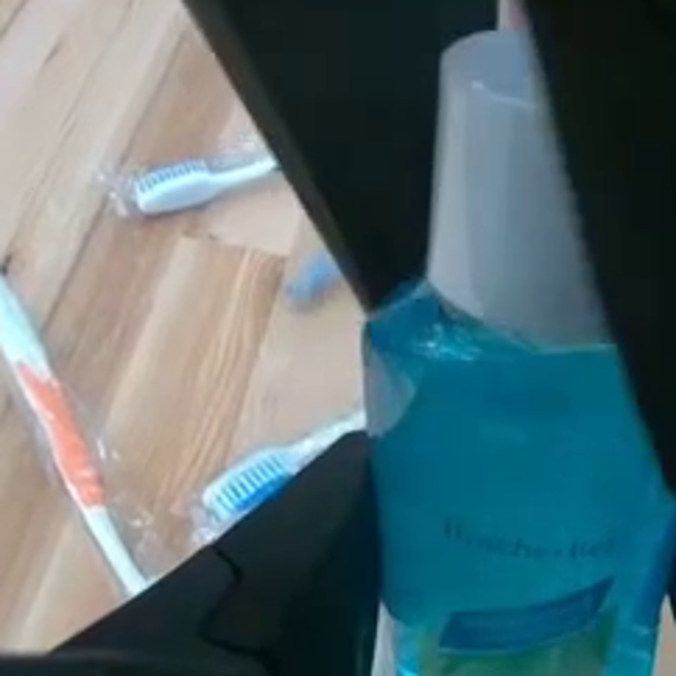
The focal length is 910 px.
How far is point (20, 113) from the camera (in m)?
0.384
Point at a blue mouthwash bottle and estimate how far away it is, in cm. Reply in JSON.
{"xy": [529, 509], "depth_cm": 8.3}
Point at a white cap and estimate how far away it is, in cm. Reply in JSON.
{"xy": [509, 272], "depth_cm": 7.4}
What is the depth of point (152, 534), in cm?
28.9
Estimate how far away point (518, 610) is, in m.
0.090
